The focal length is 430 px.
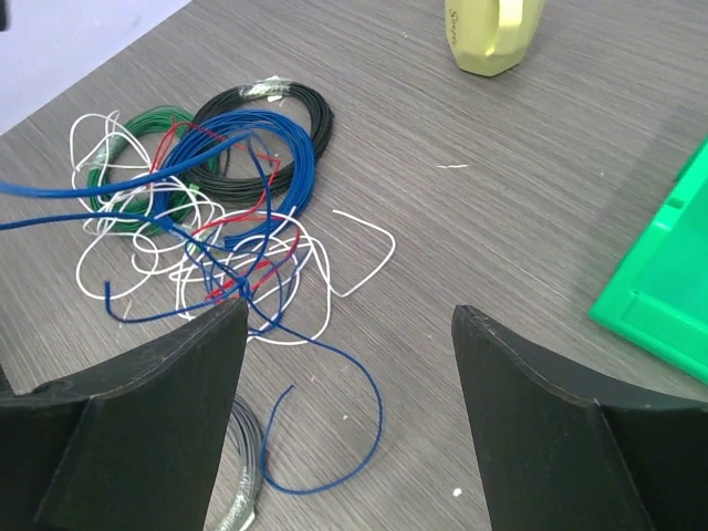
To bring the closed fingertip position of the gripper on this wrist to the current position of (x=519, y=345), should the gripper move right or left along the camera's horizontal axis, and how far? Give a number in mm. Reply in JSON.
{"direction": "right", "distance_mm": 42}

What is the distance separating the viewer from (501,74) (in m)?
0.39

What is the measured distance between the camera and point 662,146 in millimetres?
330

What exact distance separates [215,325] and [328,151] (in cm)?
29.2

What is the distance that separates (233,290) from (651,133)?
13.77 inches

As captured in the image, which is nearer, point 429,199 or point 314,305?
point 314,305

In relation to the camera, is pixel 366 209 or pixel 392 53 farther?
pixel 392 53

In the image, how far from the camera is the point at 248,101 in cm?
43.2

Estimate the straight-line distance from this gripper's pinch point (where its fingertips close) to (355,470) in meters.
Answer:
0.16

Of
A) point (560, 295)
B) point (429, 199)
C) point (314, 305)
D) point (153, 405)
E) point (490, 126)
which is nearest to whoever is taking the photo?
point (153, 405)

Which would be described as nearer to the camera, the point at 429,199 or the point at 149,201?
the point at 429,199

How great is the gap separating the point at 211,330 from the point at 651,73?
0.42m

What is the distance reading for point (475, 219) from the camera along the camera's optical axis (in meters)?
0.33

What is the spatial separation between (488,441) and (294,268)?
0.804 ft

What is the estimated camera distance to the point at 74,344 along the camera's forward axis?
1.126 ft

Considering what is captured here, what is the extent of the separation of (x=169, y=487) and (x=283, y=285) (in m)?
0.24

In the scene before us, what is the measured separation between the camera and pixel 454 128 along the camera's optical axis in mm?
374

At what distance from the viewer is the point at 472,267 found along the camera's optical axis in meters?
0.31

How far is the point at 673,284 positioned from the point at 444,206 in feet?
0.53

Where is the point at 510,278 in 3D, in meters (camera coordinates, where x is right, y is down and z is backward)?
(0.109, 0.009, -0.304)

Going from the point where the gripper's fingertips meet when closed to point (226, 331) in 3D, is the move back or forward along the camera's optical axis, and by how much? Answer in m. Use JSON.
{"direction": "back", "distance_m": 0.021}

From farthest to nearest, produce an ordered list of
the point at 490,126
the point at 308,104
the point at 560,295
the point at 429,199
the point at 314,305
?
the point at 308,104 → the point at 490,126 → the point at 429,199 → the point at 314,305 → the point at 560,295

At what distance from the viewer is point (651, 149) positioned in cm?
33.1

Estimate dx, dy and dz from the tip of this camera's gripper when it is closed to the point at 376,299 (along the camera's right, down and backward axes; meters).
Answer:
(0.018, 0.007, -0.166)

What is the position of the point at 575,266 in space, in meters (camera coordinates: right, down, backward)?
(0.153, 0.001, -0.300)

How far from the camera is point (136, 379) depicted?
0.266 feet

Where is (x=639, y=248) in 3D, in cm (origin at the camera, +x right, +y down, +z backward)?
(15.3, -0.9, -23.0)
